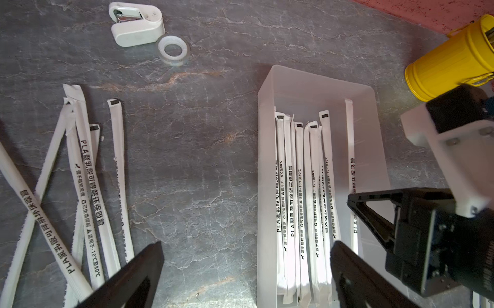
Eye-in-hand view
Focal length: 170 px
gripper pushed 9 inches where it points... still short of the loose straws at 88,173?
no

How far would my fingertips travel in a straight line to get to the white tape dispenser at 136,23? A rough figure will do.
Roughly 11 inches.

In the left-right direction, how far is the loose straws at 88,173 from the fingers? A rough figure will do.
Should be 7 inches to the left.

